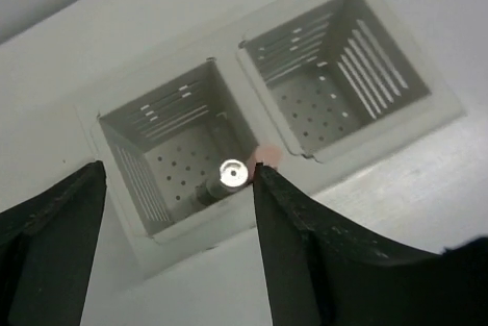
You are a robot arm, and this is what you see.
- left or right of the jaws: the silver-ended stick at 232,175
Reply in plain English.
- To reach the silver-ended stick at 232,175, the hand has to go right.
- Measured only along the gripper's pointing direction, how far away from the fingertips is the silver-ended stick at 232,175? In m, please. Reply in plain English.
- Counting only the direction the gripper points, the silver-ended stick at 232,175 is ahead of the jaw tips by 0.030 m.
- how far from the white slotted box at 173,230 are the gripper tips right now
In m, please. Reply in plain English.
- The distance separating the white slotted box at 173,230 from the fingertips is 0.072 m.
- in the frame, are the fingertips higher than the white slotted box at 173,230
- Yes.
